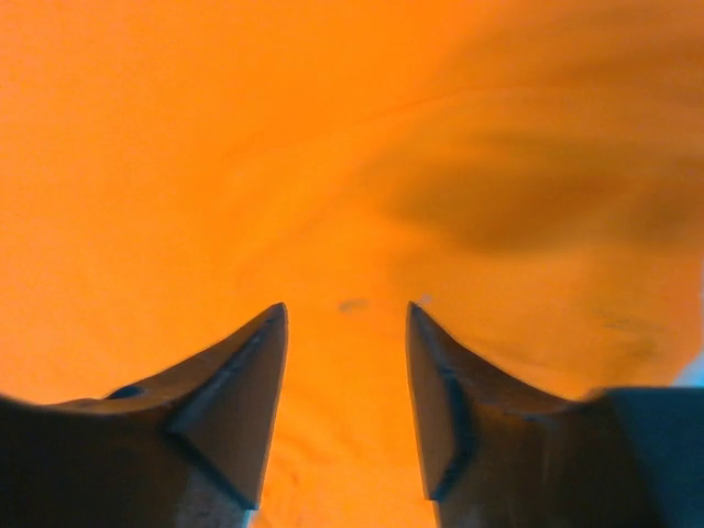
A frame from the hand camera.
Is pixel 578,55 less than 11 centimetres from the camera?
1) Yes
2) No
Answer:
2
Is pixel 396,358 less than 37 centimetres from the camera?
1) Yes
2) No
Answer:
1
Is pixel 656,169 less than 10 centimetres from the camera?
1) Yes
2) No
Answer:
2
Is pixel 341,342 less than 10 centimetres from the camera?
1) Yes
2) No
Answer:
2
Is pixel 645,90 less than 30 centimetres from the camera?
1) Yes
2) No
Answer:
1
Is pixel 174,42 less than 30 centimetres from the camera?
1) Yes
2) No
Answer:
1
